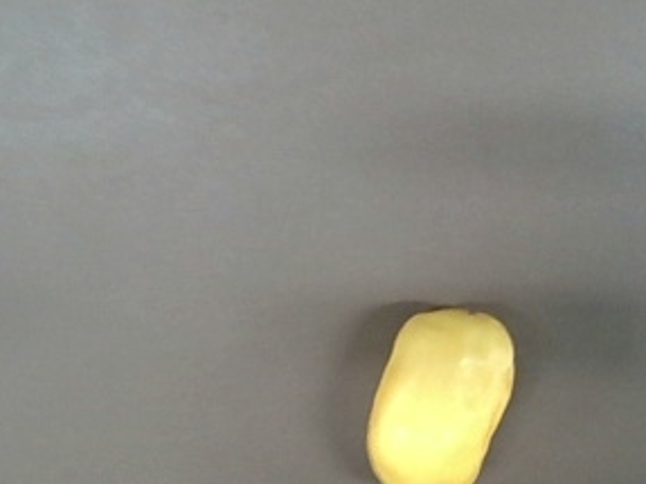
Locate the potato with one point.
(442, 408)
